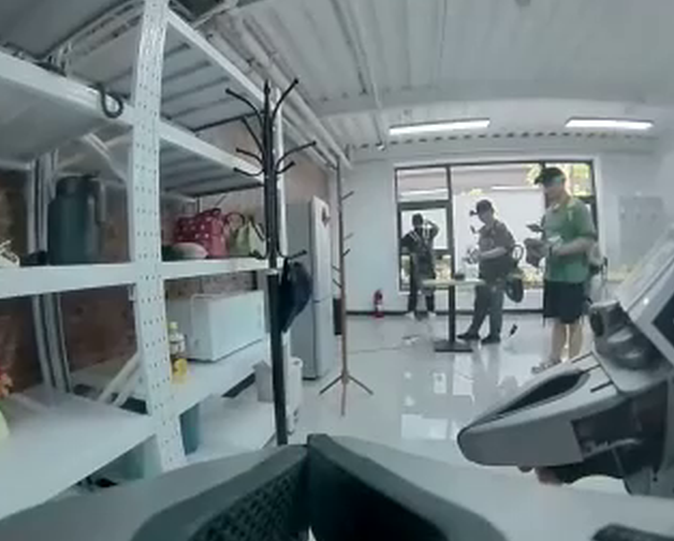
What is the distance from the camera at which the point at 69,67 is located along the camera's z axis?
36.91 inches

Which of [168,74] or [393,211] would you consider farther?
[393,211]

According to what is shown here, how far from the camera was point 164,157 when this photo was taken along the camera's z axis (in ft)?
3.637

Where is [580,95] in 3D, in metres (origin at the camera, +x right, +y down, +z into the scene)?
(2.783, -1.992, 3.023)

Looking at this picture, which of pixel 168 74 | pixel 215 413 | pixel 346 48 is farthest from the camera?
pixel 346 48

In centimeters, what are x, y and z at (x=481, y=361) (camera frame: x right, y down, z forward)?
(139.5, 85.8, 291.8)

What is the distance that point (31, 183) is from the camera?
33.43 inches

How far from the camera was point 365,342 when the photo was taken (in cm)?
374.0

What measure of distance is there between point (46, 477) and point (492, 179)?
222.14 inches

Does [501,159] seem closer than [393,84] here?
No

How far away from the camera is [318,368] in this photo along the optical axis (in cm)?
256.0

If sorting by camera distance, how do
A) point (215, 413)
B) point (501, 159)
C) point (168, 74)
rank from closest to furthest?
point (168, 74), point (215, 413), point (501, 159)

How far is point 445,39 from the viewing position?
2492mm

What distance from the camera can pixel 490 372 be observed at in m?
2.607

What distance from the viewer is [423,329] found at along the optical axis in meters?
4.279

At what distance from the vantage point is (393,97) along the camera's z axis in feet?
11.191

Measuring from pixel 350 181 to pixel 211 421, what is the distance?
424.5 cm

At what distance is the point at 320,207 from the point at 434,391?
1.716m

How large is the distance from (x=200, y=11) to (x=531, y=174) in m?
4.978

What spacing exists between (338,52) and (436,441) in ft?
10.206

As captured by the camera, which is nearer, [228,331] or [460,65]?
[228,331]

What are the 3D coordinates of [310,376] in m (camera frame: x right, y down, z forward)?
(-0.214, 0.880, 2.571)

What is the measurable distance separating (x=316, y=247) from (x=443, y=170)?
317.0 cm
